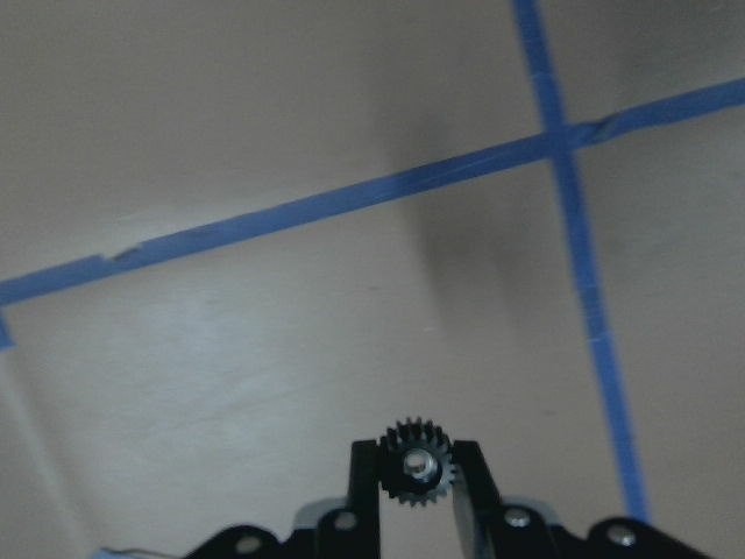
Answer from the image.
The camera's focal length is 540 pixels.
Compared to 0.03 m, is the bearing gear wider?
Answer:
no
